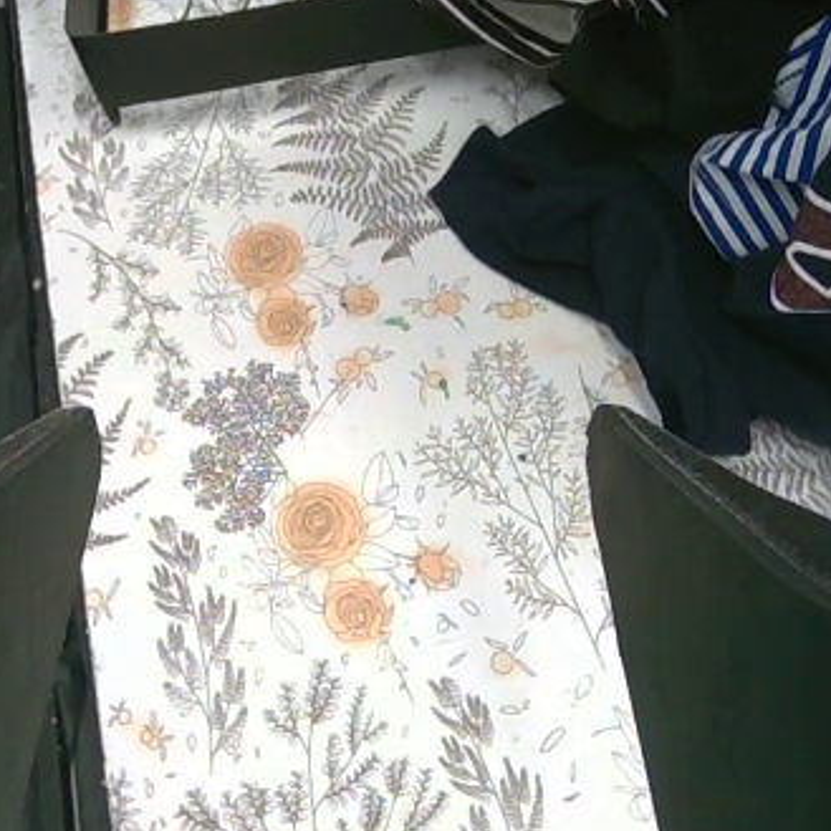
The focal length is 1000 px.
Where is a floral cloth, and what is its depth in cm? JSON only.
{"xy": [362, 673], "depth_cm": 41.0}
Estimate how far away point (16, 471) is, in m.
0.11
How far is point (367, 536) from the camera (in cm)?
43.9
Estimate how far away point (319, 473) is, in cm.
45.6
